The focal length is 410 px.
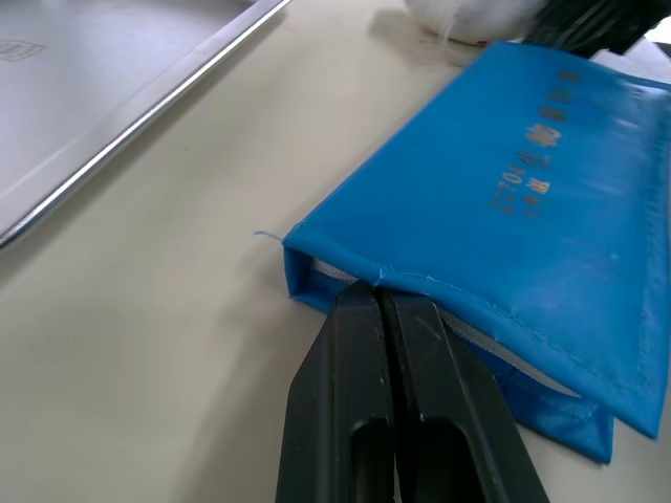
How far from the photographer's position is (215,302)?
0.113m

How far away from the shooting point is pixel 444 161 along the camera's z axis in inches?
4.74

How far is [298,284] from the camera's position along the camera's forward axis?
106mm

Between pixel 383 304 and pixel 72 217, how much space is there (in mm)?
104

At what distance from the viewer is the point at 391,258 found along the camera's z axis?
8.8 centimetres

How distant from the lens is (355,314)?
0.078m

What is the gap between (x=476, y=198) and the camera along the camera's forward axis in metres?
0.110

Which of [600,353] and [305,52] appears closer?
[600,353]

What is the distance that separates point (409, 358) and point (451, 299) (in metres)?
0.022

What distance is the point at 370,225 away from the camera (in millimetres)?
96

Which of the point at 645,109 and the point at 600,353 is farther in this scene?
the point at 645,109

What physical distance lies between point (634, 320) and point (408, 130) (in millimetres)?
80

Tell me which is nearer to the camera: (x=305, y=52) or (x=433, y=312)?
(x=433, y=312)

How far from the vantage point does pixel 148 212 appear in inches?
5.29

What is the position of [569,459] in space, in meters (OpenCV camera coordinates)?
(0.054, 0.048, 0.094)

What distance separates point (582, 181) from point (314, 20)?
208 mm

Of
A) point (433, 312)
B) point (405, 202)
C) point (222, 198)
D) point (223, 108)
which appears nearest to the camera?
point (433, 312)

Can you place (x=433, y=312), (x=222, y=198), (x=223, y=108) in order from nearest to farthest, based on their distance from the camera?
(x=433, y=312) < (x=222, y=198) < (x=223, y=108)

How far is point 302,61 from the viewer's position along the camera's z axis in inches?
8.60

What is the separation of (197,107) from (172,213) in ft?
0.221

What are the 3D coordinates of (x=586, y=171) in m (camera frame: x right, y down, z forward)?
(0.078, -0.025, 0.127)

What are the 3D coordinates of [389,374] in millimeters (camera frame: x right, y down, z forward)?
(9, 20, 67)

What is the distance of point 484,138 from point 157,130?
0.405ft
